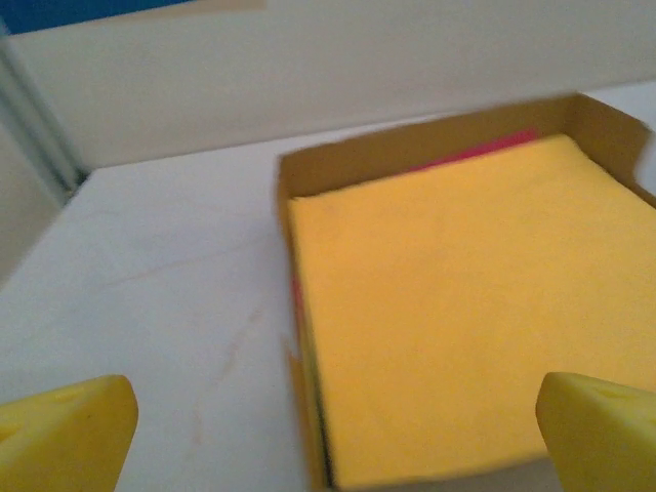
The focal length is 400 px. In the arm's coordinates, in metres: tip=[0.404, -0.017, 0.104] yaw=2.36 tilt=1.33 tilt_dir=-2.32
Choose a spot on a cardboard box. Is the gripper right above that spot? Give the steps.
Cardboard box: pixel (613, 138)
Going straight down, the gripper lands: below the picture
Offset right in the picture ≈ 0.166 m
Offset up in the picture ≈ 0.179 m
Picture right, in the arm's axes = (cos(yaw), sin(yaw)) = (cos(2.36), sin(2.36)) = (-0.710, 0.704)
Picture up, in the arm's axes = (-sin(yaw), cos(yaw)) = (-0.704, -0.710)
Move = offset right × picture right + offset up × picture up = 0.166 × (-0.710, 0.704) + 0.179 × (-0.704, -0.710) = (-0.244, -0.010) m
Goal = tip + move = (0.404, -0.017) + (-0.244, -0.010) = (0.160, -0.027) m
Distance to move = √((-0.244)² + (-0.010)²) = 0.244 m
Lined up (within 0.02 m)? 0.244 ≥ 0.02, so no
